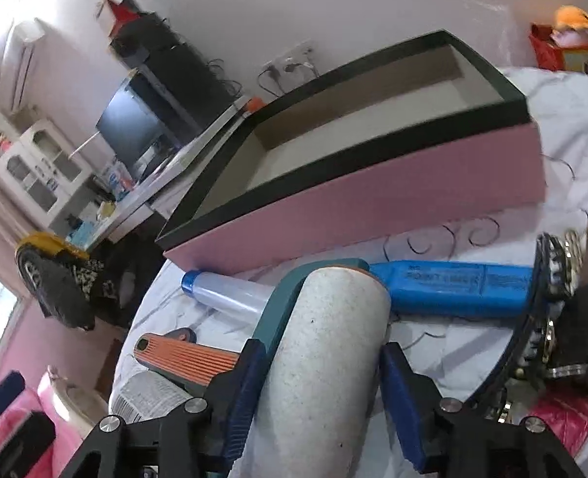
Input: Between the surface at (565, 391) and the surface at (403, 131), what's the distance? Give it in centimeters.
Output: They're about 12.0 cm apart.
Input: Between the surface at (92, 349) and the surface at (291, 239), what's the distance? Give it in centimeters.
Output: They're about 247.1 cm apart.
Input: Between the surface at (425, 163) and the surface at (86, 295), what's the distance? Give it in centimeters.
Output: They're about 162.0 cm apart.
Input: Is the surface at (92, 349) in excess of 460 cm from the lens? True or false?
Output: False
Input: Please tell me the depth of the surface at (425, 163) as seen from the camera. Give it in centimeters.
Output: Around 12.4 cm.
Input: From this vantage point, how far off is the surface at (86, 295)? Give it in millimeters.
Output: Depth: 1251 mm.
